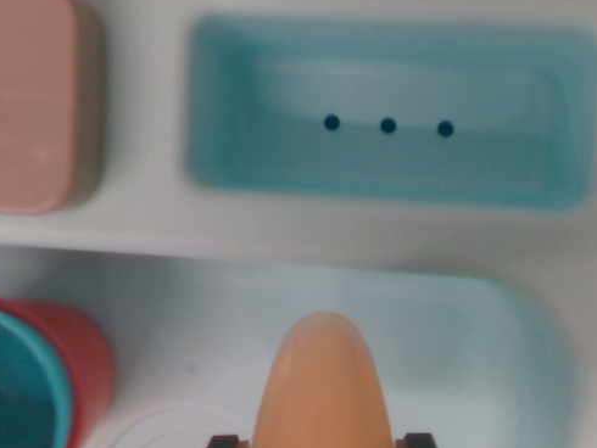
At what distance from the camera does the surface at (232, 9) appear, in centimetres? Number only.
17.1

How far does the camera sit from the surface at (355, 435), in centimetres? Number only.
13.5

Find the red cup and give the pixel. It may not be in the frame, in which case answer can't see it.
(83, 365)

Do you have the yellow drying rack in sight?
No

